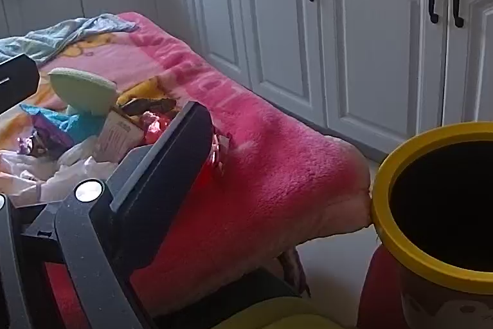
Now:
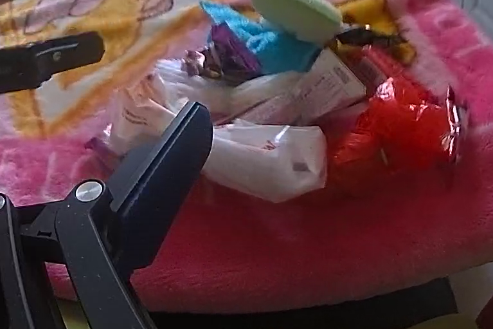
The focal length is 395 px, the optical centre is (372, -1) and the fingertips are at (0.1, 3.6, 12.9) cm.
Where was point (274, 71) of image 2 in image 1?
[81, 140]
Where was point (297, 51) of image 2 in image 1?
[93, 122]
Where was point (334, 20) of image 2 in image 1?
[111, 89]
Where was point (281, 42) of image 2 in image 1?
[81, 119]
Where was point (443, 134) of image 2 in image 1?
[209, 154]
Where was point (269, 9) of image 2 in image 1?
[68, 95]
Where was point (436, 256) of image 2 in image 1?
[234, 242]
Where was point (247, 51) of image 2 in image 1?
[60, 131]
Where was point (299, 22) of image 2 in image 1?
[90, 100]
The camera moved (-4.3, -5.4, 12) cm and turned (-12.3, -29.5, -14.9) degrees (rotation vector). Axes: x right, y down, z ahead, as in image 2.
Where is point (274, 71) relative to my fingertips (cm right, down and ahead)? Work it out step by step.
Same point in image 1: (81, 140)
Lens distortion: too large to triangulate
Depth: about 33.4 cm
Right of the camera: about -8.5 cm
Down from the camera: about 6.3 cm
From the fingertips = (right, down, depth) - fingertips = (-8.5, 6.3, 33.4) - (0.1, 3.6, 12.9) = (-8.6, 2.7, 20.5) cm
Is that point where the fingertips would close? no
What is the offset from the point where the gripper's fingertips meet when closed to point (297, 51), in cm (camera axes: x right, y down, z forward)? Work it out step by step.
Same point in image 1: (93, 122)
Lens distortion: too large to triangulate
Depth: about 34.3 cm
Right of the camera = (x - centre x) * depth / focal length = (297 - 372) * 34.3 / 395 = -6.5 cm
Down from the camera = (y - centre y) * depth / focal length = (51 - (-1)) * 34.3 / 395 = 4.5 cm
From the fingertips = (right, down, depth) - fingertips = (-6.5, 4.5, 34.3) - (0.1, 3.6, 12.9) = (-6.6, 0.9, 21.4) cm
Is that point where the fingertips would close? no
